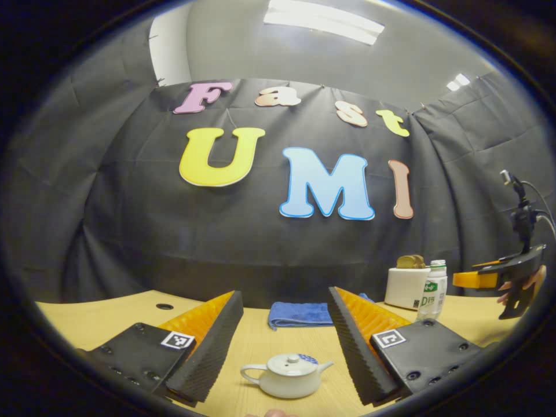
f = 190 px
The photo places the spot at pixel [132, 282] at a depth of 55 cm.
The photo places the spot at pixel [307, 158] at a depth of 74 cm.
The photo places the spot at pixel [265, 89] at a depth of 93 cm.
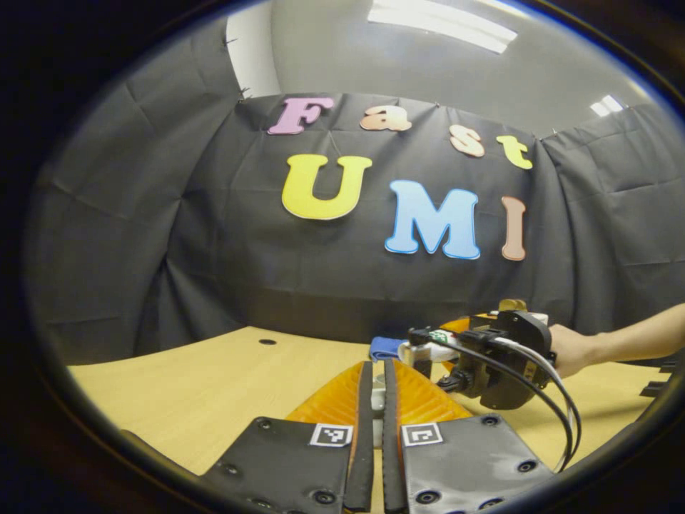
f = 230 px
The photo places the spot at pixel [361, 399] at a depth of 9 cm.
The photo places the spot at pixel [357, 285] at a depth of 80 cm.
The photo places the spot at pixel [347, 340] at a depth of 81 cm.
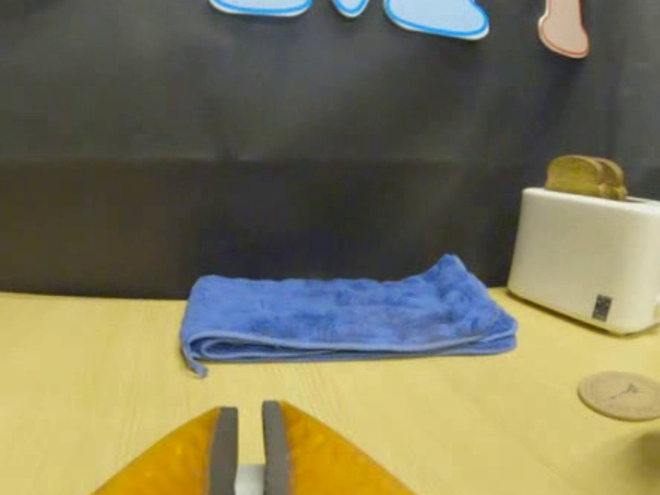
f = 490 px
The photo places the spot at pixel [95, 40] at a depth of 44 cm.
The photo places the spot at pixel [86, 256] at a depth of 52 cm.
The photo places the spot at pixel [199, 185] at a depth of 52 cm.
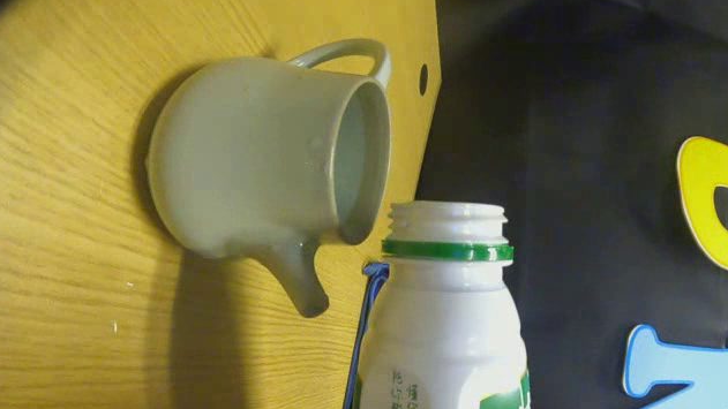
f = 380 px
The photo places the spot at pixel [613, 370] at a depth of 36 cm.
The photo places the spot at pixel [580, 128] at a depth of 54 cm.
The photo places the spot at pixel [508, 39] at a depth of 58 cm.
